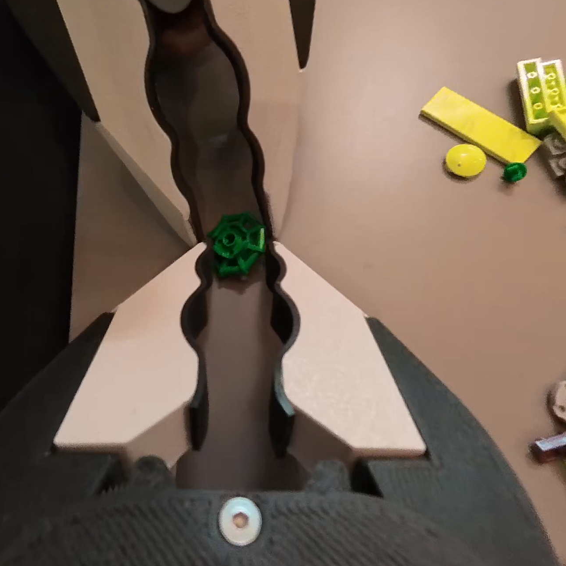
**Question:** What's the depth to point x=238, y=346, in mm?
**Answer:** 148 millimetres

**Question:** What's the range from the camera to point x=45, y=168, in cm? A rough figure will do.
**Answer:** 17 centimetres

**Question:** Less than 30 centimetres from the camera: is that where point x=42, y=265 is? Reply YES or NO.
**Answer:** YES

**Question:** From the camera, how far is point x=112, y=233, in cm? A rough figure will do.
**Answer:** 16 centimetres

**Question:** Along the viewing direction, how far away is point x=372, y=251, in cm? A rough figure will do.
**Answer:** 16 centimetres

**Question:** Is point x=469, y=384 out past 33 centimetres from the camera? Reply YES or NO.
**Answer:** NO

